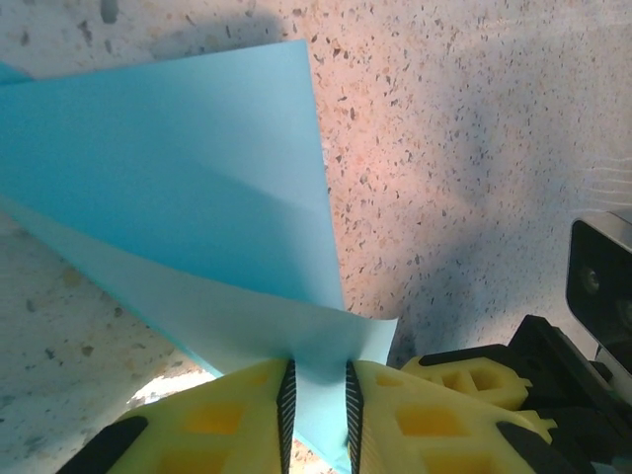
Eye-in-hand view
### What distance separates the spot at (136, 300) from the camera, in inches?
3.3 inches.

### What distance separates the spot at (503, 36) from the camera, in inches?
7.1 inches.

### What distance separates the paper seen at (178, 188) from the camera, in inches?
3.3 inches.

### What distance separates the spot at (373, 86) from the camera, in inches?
5.0 inches.

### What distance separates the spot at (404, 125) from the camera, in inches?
5.6 inches.

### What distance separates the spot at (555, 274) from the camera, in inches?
12.8 inches.

